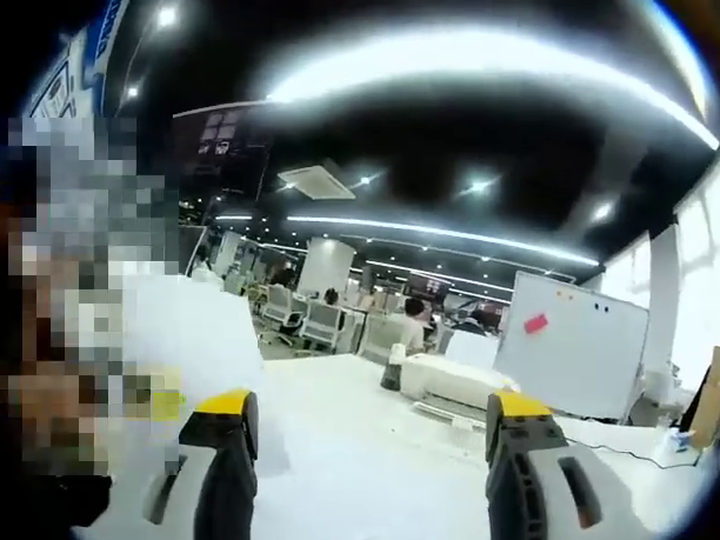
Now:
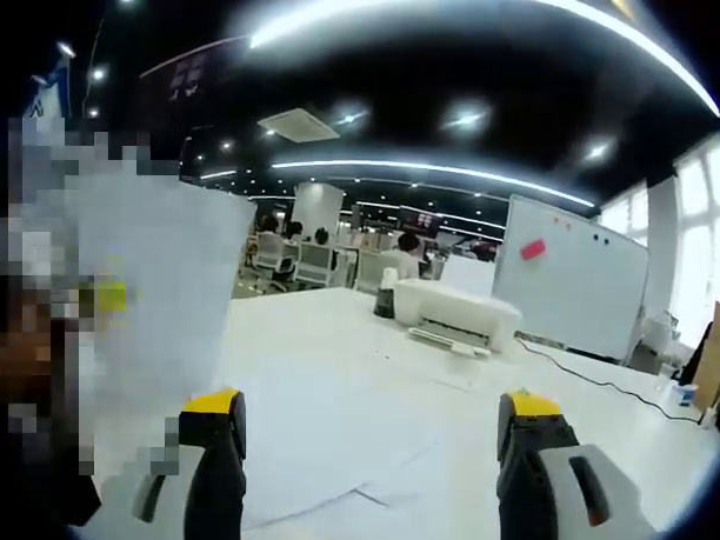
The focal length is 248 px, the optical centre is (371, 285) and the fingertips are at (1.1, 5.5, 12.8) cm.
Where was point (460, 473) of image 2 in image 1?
[453, 530]
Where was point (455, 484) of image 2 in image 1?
[448, 538]
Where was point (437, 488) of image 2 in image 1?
out of view
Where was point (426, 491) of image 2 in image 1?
out of view
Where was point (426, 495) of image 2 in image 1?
out of view
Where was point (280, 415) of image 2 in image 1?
[297, 479]
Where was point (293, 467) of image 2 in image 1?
[308, 522]
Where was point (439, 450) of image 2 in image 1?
[436, 512]
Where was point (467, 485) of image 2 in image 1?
out of view
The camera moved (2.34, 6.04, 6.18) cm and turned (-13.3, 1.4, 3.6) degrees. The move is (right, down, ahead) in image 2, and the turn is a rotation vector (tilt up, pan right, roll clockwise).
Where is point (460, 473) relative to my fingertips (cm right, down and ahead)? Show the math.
In image 1: (453, 530)
Lens distortion: too large to triangulate
Depth by eye ≈ 22.9 cm
Right of the camera ≈ 11.1 cm
Down from the camera ≈ 23.5 cm
From the fingertips = (right, down, depth) - fingertips = (11.1, 23.5, 22.9) - (1.1, 5.5, 12.8) = (10.0, 18.0, 10.1) cm
Would closing now pinch that exact spot? no
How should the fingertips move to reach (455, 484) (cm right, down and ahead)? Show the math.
In image 1: (448, 538)
Lens distortion: too large to triangulate
Depth by eye ≈ 21.1 cm
Right of the camera ≈ 10.0 cm
Down from the camera ≈ 23.6 cm
From the fingertips = (right, down, depth) - fingertips = (10.0, 23.6, 21.1) - (1.1, 5.5, 12.8) = (8.9, 18.1, 8.3) cm
Would closing now pinch that exact spot? no
